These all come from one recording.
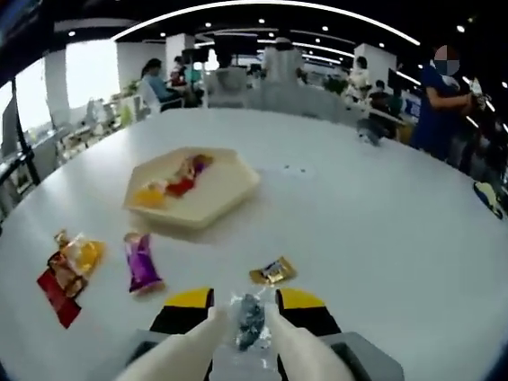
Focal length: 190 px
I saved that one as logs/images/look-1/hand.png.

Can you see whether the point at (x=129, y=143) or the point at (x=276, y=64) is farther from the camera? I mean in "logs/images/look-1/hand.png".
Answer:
the point at (x=276, y=64)
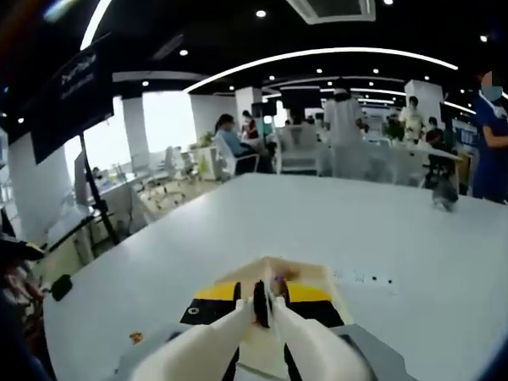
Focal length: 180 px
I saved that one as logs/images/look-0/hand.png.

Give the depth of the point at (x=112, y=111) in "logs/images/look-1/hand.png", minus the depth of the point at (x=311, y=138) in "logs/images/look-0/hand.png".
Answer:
1.37 m
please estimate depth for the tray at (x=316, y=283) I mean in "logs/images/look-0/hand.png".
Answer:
about 0.26 m
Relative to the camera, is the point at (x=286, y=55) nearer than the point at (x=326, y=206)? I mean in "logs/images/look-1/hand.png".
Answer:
no
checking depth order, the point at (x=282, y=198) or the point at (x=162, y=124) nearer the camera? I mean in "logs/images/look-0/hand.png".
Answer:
the point at (x=282, y=198)
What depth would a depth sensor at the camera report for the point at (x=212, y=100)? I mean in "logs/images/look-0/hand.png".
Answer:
about 5.60 m
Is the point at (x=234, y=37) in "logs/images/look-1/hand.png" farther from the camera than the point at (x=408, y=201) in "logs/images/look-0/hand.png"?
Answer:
yes
